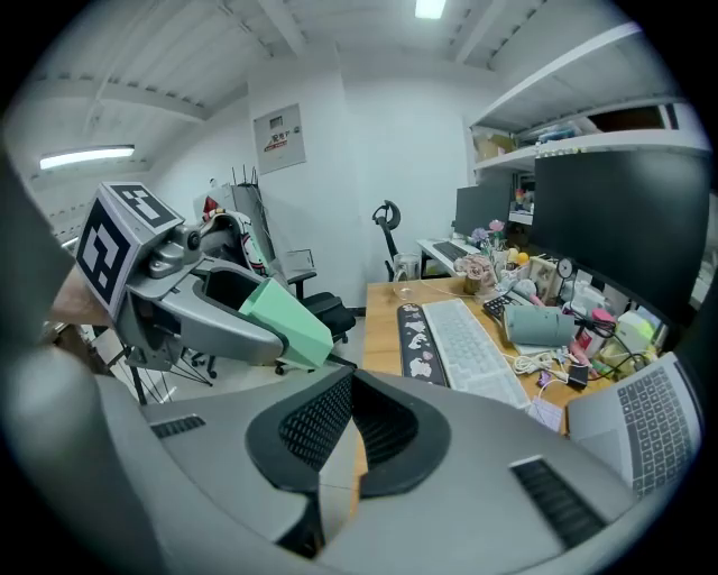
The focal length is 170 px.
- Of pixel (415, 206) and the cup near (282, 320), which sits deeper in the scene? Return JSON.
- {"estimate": "pixel (415, 206)"}
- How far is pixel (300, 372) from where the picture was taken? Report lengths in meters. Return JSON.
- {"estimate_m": 1.21}
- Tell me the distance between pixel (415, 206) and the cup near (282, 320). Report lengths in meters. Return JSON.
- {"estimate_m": 1.58}
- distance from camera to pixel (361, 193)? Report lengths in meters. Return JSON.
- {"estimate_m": 1.37}
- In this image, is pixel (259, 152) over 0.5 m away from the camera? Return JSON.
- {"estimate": true}
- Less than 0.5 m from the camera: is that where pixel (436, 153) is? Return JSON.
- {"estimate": false}
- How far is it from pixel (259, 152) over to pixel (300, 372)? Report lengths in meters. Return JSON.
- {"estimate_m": 1.93}
